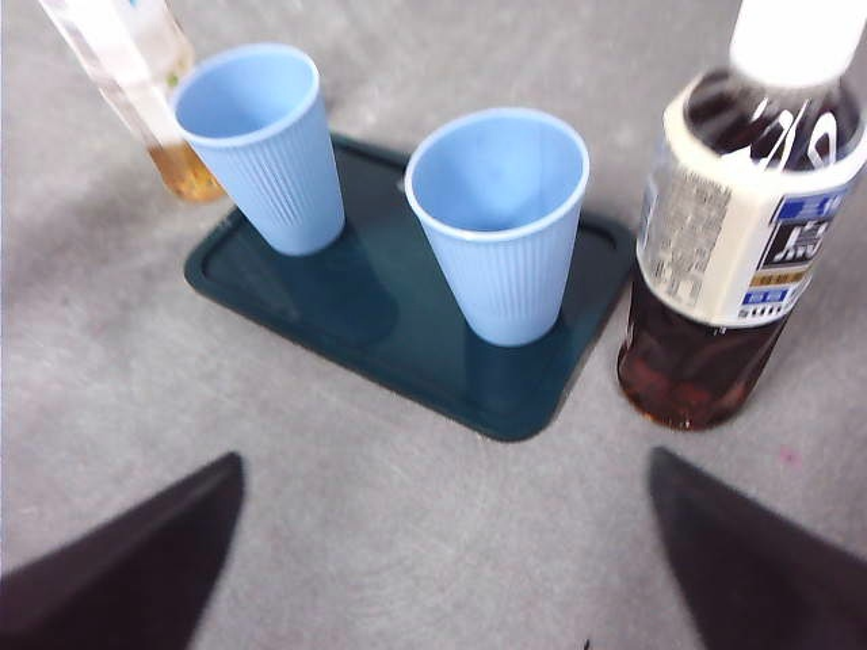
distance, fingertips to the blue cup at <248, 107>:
12 inches.
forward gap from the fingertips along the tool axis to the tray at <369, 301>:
10 inches.
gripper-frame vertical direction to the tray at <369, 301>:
Down.
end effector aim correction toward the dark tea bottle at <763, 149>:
3 inches to the right, 2 inches up.
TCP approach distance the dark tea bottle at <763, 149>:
3 inches.
